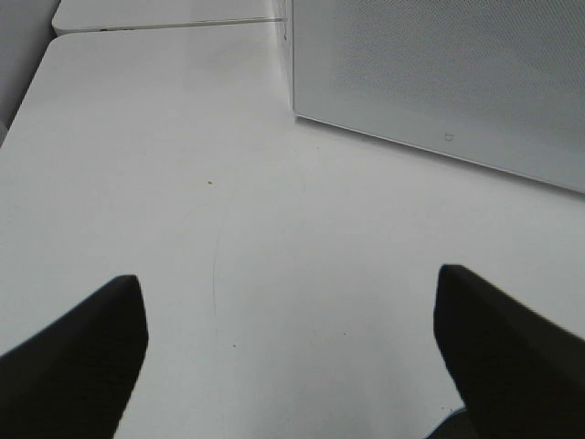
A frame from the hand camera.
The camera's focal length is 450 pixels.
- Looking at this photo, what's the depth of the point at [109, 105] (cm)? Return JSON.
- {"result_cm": 59}
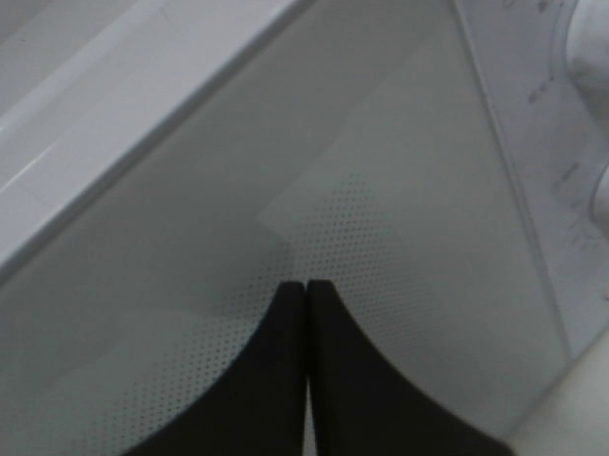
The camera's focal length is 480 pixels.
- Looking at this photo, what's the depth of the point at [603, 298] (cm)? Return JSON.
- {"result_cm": 25}
